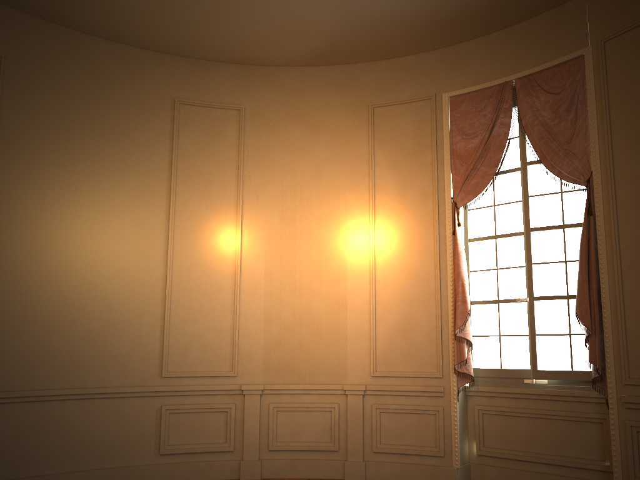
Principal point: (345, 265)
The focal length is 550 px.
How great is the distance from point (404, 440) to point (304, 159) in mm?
3018

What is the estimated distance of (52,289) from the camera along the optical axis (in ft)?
16.2

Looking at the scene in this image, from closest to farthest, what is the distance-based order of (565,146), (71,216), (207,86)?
(565,146)
(71,216)
(207,86)

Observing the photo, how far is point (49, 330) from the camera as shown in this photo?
4.88 metres

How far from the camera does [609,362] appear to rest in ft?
14.1

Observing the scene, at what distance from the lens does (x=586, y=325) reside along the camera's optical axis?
4388mm

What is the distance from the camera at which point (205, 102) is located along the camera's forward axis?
578cm

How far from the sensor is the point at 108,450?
16.5 feet

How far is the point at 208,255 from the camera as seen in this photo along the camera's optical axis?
5.59 metres

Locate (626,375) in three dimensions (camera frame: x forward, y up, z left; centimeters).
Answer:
(419, -83, -212)

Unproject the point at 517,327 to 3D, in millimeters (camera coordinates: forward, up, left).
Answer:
(5094, -572, -1577)

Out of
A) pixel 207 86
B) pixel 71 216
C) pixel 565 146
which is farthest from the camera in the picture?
pixel 207 86

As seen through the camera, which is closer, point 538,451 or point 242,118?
point 538,451

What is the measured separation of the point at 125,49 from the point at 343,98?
2243 millimetres

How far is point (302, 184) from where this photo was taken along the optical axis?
5807 mm

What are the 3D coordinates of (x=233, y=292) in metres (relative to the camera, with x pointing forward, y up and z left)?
(5.59, -0.27, 1.13)

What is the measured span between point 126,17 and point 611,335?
5.04 meters

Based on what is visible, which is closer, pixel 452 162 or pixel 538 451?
pixel 538 451

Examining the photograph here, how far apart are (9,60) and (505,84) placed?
4487 millimetres

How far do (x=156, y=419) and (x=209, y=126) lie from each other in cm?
298

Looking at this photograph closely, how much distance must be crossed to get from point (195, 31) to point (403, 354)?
3.71 metres

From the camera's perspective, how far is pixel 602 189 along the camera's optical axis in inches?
177

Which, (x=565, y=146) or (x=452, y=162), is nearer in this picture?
(x=565, y=146)
